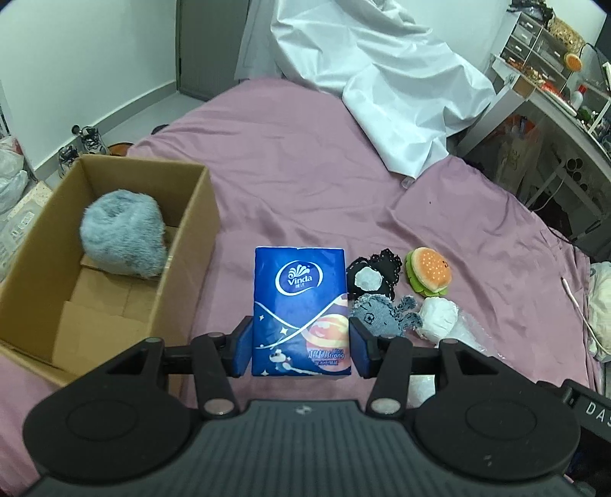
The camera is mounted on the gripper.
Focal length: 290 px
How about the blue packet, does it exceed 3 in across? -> No.
